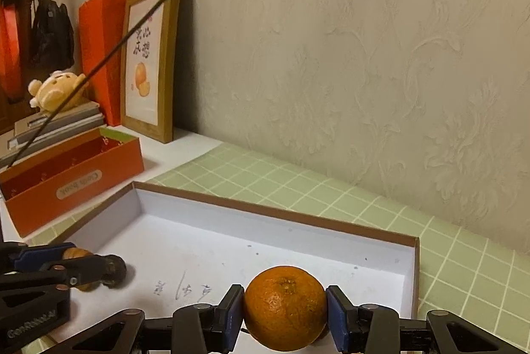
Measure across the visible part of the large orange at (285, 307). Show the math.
True size ~ 3.6 cm
Opposite edges: (285, 266), (285, 351)
Apparent size = 351 - 266 = 85 px
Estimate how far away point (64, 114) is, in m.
0.664
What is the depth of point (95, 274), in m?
0.188
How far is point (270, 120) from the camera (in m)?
0.521
